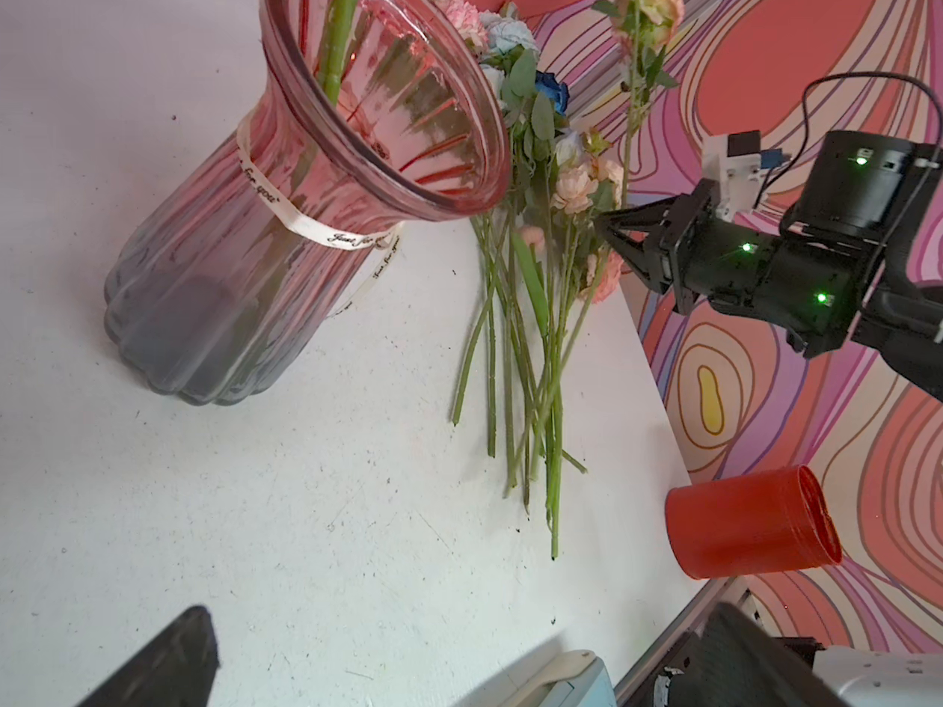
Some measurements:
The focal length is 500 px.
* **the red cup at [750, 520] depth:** 55.7 cm
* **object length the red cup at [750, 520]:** 18.6 cm
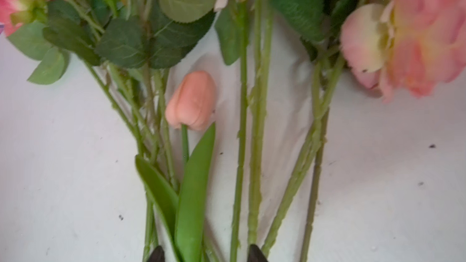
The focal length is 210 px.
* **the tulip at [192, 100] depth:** 15.1 cm
